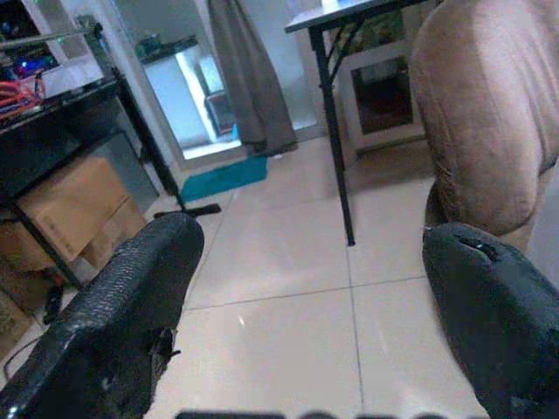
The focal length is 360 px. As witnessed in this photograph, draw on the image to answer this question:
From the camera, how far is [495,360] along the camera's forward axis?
0.070m

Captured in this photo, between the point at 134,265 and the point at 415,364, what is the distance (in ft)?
2.825

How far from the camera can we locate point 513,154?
19.68 inches

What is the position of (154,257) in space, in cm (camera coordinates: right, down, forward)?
(-2.7, 1.0, 7.3)

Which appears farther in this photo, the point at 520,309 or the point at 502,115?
the point at 502,115

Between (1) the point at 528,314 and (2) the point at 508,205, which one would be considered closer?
(1) the point at 528,314

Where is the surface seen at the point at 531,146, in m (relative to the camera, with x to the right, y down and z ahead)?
(0.368, -0.095, 0.532)

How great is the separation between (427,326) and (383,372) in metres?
0.161

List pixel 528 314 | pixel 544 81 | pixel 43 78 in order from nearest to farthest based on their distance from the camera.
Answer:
pixel 528 314 < pixel 544 81 < pixel 43 78

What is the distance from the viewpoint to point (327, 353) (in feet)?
2.871

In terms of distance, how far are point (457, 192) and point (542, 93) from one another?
0.917ft

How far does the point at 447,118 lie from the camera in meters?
0.503

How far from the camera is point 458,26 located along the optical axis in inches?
22.07

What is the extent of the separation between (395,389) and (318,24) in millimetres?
843

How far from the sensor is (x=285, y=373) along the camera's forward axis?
2.825 ft

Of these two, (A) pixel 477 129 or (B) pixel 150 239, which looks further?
(A) pixel 477 129

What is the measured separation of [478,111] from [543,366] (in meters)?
0.508

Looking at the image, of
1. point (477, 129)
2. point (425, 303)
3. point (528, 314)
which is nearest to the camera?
point (528, 314)

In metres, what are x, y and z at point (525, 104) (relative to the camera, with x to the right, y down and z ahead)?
(0.384, -0.169, 0.568)

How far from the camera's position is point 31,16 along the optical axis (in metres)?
1.241

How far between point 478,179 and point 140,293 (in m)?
0.531

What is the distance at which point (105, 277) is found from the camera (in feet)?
0.216

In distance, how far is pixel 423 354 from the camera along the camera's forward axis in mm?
807
